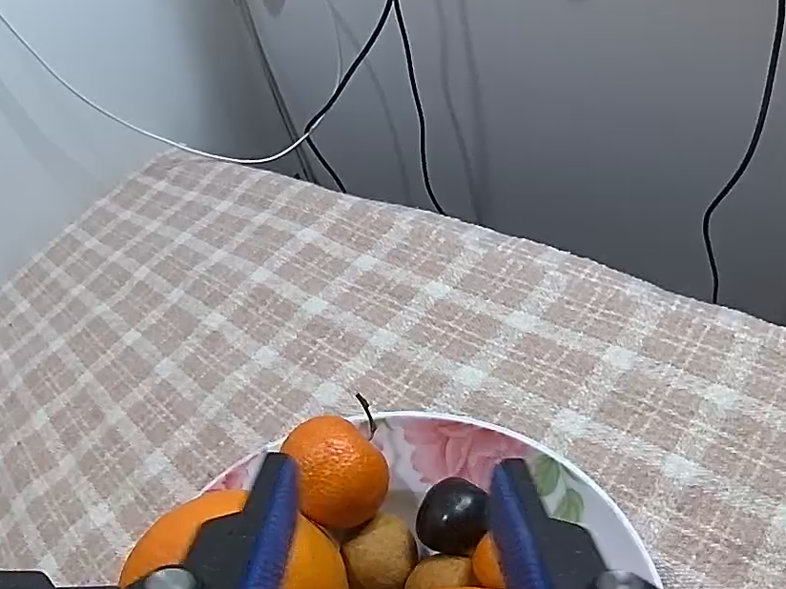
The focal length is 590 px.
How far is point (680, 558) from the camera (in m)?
0.174
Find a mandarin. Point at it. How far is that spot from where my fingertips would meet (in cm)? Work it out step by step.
Where the fingertips would meet: at (394, 484), depth ≈ 12.9 cm
Mandarin: at (335, 471), depth ≈ 17.4 cm
Forward = object depth - fingertip depth = 17.4 - 12.9 = 4.5 cm
Right of the fingertips ≈ -1.7 cm
Down from the fingertips ≈ 0.9 cm
Total distance = √(forward² + right² + down²) = √(4.5² + (-1.7)² + 0.9²) = 4.9 cm
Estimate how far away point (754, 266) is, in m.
0.364
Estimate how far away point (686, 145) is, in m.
0.344
